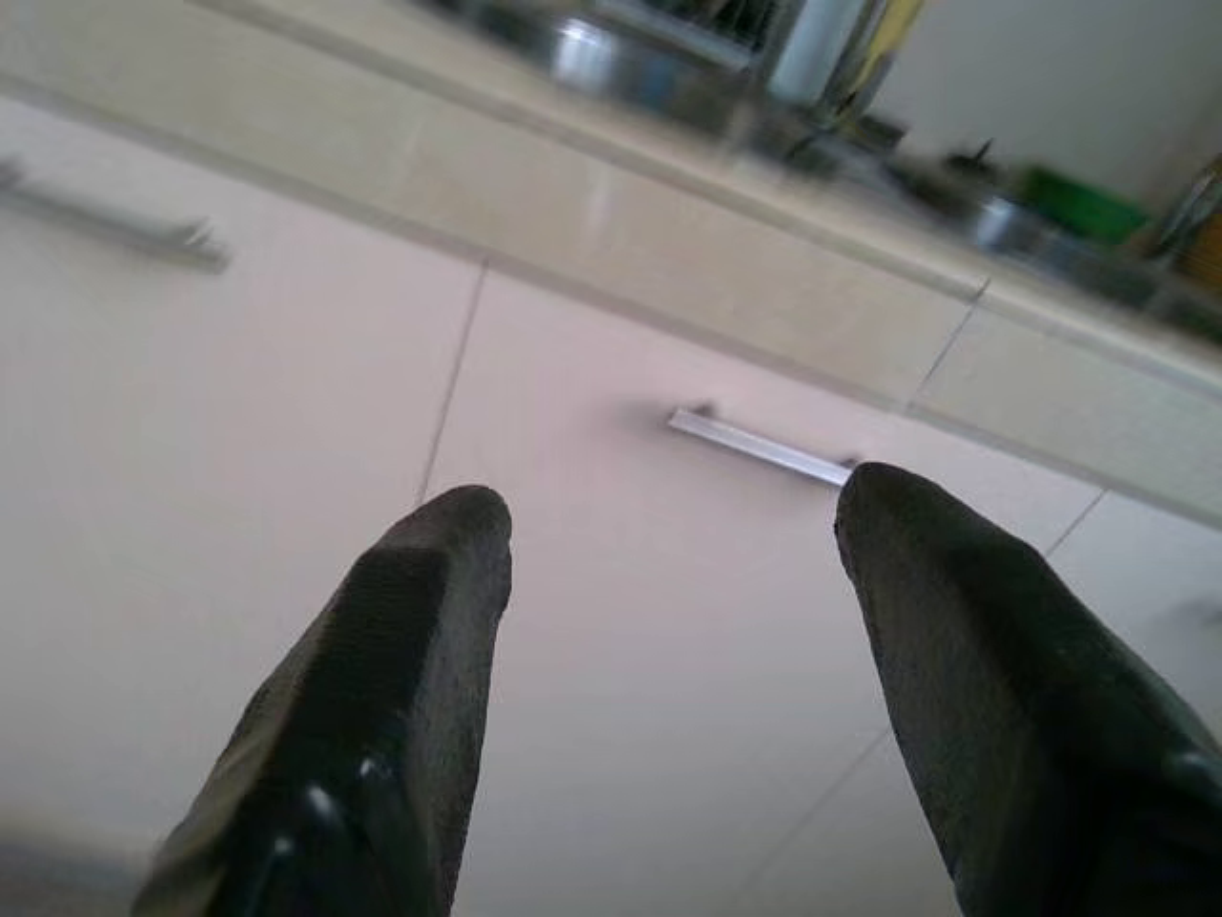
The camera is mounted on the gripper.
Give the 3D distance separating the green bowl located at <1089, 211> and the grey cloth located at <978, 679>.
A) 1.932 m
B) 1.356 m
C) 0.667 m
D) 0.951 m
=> D) 0.951 m
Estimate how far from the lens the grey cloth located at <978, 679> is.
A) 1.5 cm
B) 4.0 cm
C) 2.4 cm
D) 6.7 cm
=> D) 6.7 cm
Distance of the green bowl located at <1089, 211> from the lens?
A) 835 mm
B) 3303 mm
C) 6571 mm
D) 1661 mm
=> A) 835 mm
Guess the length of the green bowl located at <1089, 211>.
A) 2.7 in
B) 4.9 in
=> B) 4.9 in
